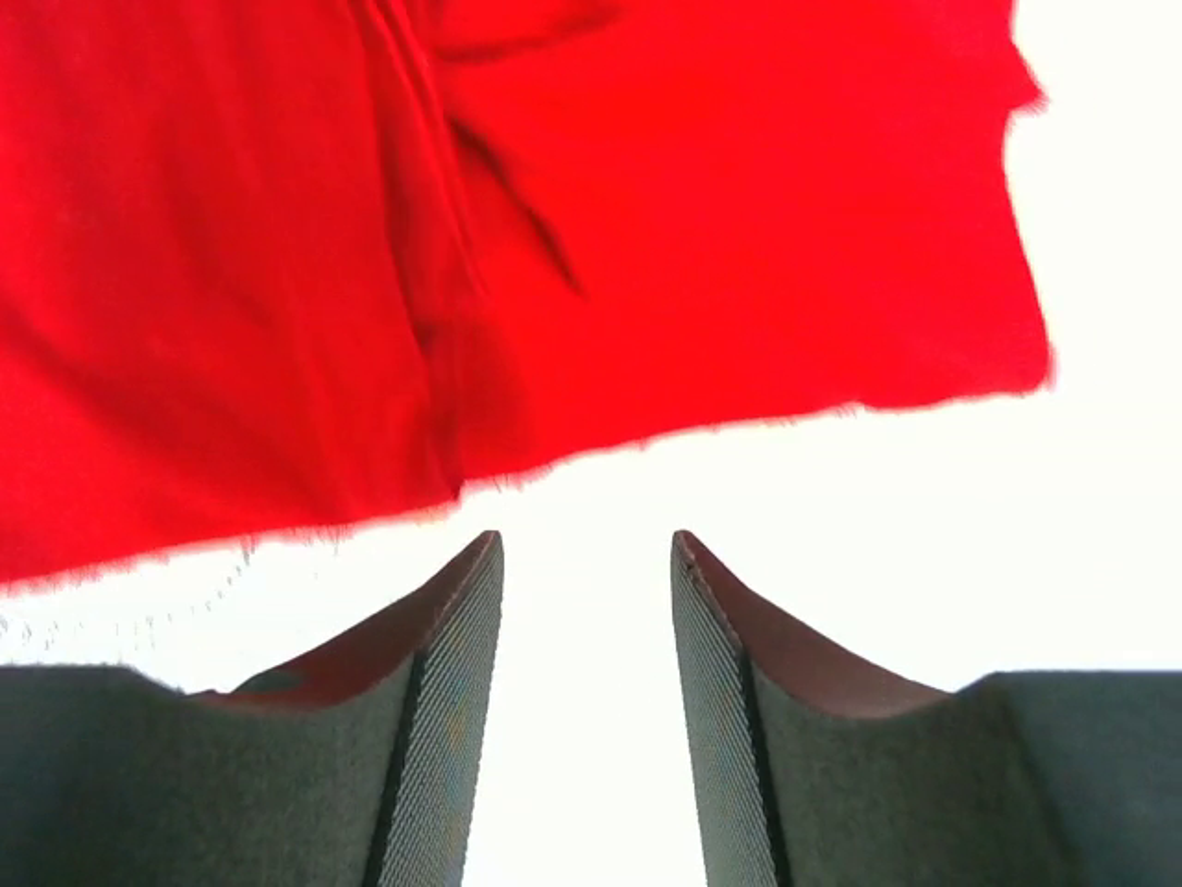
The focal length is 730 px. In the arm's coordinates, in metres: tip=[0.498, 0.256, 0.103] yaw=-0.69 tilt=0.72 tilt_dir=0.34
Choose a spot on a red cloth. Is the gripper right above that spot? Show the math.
Red cloth: pixel (346, 259)
Where the gripper would land: (483, 452)
Offset right in the image ≈ -0.035 m
Offset up in the image ≈ 0.055 m
Image right, in the arm's axes = (cos(yaw), sin(yaw)) = (cos(-0.69), sin(-0.69)) = (0.771, -0.637)
Image up, in the arm's axes = (-sin(yaw), cos(yaw)) = (0.637, 0.771)
Move = offset right × image right + offset up × image up = -0.035 × (0.771, -0.637) + 0.055 × (0.637, 0.771) = (0.008, 0.065) m
New position = tip + move = (0.498, 0.256) + (0.008, 0.065) = (0.506, 0.321) m
Distance to move = √(0.008² + 0.065²) = 0.065 m
Lined up (within 0.02 m)? 0.065 ≥ 0.02, so no
